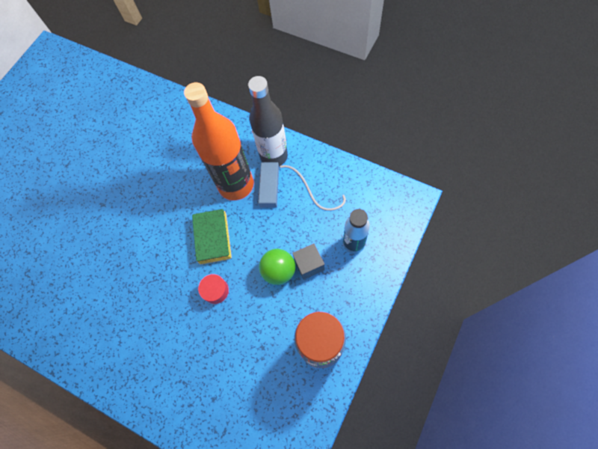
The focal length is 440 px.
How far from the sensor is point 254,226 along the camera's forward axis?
87.5 cm

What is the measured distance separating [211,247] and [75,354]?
0.314 metres

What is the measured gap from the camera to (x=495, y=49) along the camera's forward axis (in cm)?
204.9

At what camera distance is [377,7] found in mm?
1880

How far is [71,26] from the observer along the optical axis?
225.7 centimetres

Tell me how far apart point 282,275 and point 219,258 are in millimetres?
138

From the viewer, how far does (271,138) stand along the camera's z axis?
81.5 centimetres

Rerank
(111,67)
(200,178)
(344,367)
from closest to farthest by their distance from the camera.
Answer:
(344,367), (200,178), (111,67)

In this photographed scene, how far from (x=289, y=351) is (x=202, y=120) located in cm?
42.1

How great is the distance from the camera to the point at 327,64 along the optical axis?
2.075 meters

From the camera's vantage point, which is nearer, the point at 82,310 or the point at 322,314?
the point at 322,314

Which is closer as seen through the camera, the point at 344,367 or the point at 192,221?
the point at 344,367

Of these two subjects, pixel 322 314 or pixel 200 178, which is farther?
pixel 200 178

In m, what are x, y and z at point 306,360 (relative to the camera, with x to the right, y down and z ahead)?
(0.012, 0.206, 0.669)

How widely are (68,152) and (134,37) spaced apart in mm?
1503

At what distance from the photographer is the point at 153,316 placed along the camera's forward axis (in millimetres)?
823

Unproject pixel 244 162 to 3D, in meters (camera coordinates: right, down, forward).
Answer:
(-0.101, -0.113, 0.807)

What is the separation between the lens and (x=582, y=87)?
194.9 cm

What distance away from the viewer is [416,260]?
1717mm

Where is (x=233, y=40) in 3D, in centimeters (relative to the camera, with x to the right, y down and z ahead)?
(-32.1, -90.4, 216.2)

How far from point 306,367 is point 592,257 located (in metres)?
0.576

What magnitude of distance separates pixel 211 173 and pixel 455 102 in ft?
4.967

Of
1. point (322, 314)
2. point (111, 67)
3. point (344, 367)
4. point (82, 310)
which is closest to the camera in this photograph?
point (322, 314)
